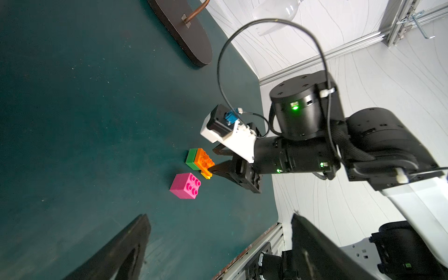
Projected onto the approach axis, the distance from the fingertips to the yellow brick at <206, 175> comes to 203 mm.
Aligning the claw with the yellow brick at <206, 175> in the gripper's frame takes 33 mm to the left and 136 mm down.
